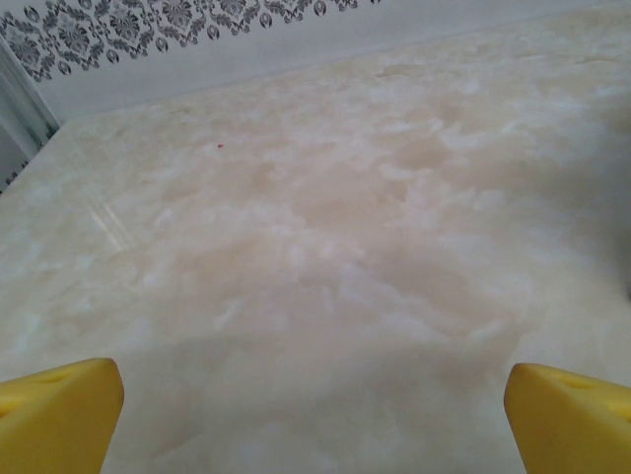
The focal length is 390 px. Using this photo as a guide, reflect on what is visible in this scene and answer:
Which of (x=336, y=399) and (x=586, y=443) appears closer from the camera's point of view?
(x=586, y=443)

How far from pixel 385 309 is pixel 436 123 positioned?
0.546 feet

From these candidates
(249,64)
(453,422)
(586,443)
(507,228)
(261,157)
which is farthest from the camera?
(249,64)

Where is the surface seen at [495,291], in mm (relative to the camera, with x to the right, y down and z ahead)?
(83, 23, 172)

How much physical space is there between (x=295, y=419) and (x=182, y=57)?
0.425m

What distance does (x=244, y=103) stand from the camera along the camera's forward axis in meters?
0.376

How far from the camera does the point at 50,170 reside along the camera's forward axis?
0.355 metres

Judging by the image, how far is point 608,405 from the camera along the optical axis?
0.070 metres

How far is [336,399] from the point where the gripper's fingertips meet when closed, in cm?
6.5

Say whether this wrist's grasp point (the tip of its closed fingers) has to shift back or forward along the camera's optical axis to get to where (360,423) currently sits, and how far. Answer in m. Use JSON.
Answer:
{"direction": "forward", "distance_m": 0.050}

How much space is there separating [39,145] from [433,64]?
460 mm

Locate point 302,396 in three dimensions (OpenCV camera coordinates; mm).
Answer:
(-3, 62, 155)

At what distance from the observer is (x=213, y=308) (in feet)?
0.647

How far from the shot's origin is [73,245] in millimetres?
262

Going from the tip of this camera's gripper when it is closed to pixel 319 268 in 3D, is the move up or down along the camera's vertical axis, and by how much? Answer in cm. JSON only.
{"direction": "up", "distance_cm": 2.0}

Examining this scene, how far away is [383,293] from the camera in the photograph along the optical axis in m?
0.183

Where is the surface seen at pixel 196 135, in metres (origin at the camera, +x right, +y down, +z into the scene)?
(-0.100, -0.093, 0.344)

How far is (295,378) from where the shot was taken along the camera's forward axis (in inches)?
6.33

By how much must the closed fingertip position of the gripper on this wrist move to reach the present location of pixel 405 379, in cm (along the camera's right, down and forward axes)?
(3.7, 2.0, 5.8)

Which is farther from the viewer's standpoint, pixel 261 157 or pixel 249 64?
pixel 249 64

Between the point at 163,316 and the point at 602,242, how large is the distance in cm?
21.7

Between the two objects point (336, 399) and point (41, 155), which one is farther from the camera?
point (41, 155)

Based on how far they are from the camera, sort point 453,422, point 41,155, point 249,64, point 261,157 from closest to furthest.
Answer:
1. point 453,422
2. point 261,157
3. point 41,155
4. point 249,64

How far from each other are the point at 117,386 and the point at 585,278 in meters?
0.184

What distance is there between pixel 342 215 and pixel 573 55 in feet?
0.839

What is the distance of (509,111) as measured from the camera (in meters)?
0.274

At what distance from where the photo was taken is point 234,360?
173 mm
